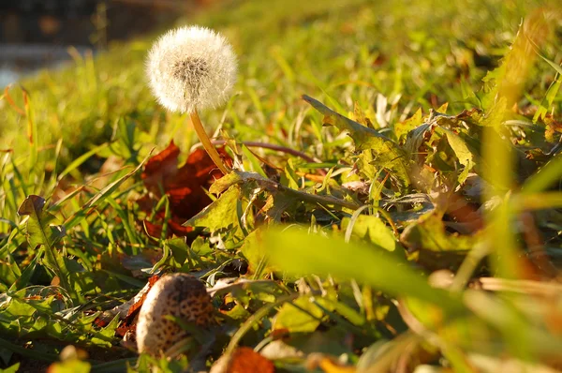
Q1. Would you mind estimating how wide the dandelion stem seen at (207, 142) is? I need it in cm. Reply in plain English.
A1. A gripper closing on the dandelion stem seen at (207, 142) needs an opening of about 0.3 centimeters.

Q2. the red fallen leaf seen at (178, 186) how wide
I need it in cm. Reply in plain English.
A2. To grasp the red fallen leaf seen at (178, 186), the gripper must open about 5.0 centimeters.

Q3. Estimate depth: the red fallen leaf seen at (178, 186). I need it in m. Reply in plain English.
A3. The red fallen leaf seen at (178, 186) lies at roughly 0.469 meters from the camera.

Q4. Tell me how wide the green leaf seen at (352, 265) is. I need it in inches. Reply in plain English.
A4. The breadth of the green leaf seen at (352, 265) is about 0.3 inches.

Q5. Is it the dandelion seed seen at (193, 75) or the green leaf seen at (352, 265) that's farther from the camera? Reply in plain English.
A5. Of the pair the dandelion seed seen at (193, 75) and the green leaf seen at (352, 265), the one farther out is the dandelion seed.

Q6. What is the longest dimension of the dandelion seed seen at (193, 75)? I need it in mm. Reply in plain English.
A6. Judging from the image, the dandelion seed seen at (193, 75) is about 64 millimeters long.

